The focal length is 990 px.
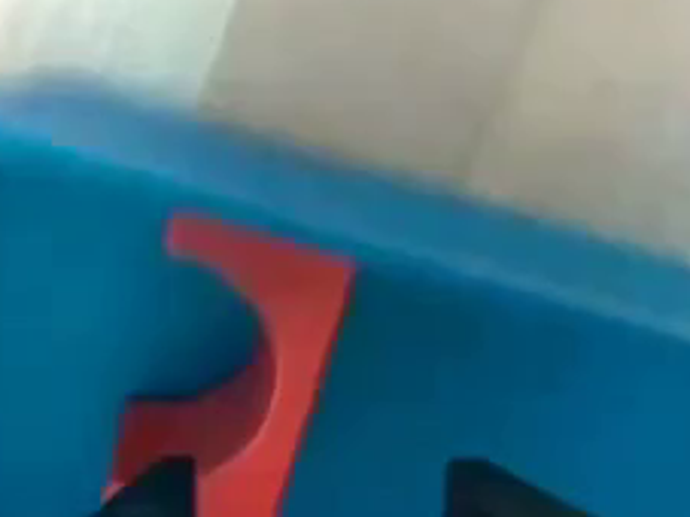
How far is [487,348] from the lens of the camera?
0.636 feet

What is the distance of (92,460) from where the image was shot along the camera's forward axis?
190mm

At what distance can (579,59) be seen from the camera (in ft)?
0.58

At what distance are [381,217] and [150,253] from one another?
59 mm

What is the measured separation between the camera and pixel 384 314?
0.19 metres

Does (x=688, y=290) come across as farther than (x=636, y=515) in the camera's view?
No

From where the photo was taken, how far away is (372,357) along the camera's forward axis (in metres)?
0.19

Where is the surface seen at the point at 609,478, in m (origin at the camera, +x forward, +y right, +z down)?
(0.209, 0.054, 0.046)

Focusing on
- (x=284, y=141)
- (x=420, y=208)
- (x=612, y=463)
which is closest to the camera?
(x=420, y=208)

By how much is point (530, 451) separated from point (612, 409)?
0.059ft

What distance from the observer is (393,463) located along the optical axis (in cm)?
20.0

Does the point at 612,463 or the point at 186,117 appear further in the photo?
the point at 612,463

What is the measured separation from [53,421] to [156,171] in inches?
3.87

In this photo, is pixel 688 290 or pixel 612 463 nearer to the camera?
pixel 688 290

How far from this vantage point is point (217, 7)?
0.545 feet

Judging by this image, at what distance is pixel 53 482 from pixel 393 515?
0.07 metres

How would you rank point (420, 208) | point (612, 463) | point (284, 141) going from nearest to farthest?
point (420, 208)
point (284, 141)
point (612, 463)

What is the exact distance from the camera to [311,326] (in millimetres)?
152

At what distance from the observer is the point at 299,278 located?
0.15 m

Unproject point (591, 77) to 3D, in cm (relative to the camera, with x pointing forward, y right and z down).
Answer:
(17.9, 4.1, -3.0)

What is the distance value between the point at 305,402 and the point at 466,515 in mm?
62

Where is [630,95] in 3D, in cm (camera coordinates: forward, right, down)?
(18.1, 4.8, -2.8)

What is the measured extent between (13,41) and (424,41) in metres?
0.07
